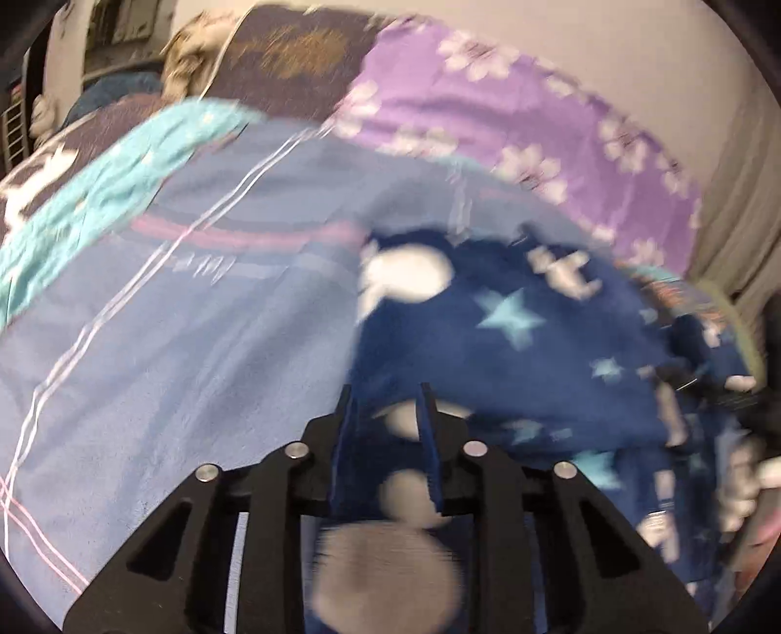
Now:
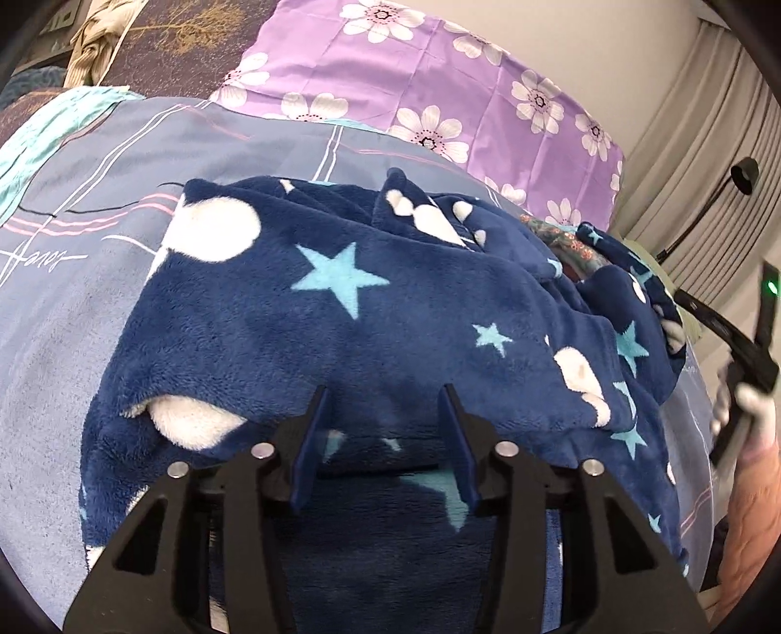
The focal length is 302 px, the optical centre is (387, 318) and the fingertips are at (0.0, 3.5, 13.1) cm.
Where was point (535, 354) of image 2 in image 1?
[639, 384]
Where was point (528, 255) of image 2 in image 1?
[632, 304]
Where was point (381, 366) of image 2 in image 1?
[540, 387]
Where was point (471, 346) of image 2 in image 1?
[596, 374]
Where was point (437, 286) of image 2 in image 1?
[574, 328]
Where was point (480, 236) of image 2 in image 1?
[596, 285]
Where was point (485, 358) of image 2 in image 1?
[606, 384]
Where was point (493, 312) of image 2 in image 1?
[612, 349]
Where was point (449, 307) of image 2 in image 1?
[582, 344]
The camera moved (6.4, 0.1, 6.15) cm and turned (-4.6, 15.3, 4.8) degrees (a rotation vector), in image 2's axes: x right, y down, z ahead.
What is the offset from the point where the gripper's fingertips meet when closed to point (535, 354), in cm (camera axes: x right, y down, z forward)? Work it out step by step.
Match in image 1: (639, 384)
Lens distortion: too large to triangulate
Depth ≈ 17.2 cm
Right of the camera ≈ 9.3 cm
Down from the camera ≈ 2.3 cm
Offset = (right, down, depth) − fingertips = (9.3, 2.3, 17.2) − (0.0, 3.5, 13.1) = (9.3, -1.2, 4.1) cm
Between the fingers? no
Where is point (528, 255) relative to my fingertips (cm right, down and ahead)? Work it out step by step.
Match in image 1: (632, 304)
Lens distortion: too large to triangulate
Depth ≈ 26.3 cm
Right of the camera ≈ 13.6 cm
Down from the camera ≈ -6.1 cm
Offset = (right, down, depth) − fingertips = (13.6, -6.1, 26.3) − (0.0, 3.5, 13.1) = (13.6, -9.6, 13.2) cm
Between the fingers? no
